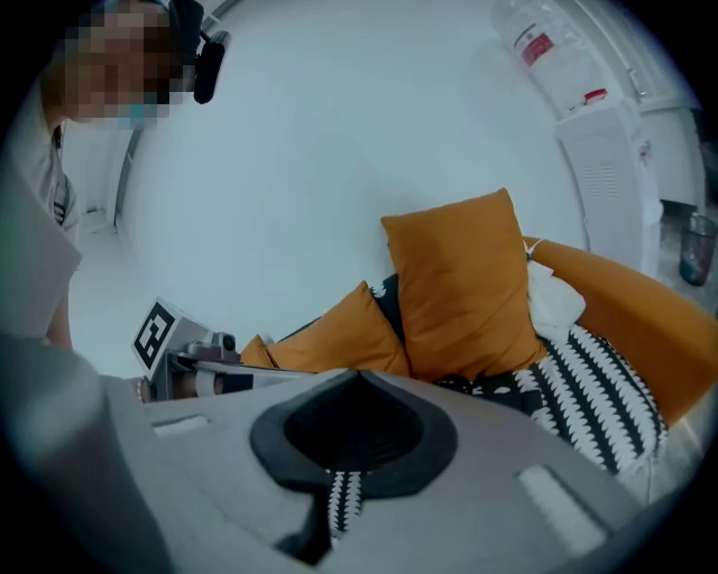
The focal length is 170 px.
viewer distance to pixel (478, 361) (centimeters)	35.3
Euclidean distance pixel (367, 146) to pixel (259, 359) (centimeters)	103.0
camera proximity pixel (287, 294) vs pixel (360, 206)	pixel (360, 206)
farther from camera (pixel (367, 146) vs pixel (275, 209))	pixel (275, 209)
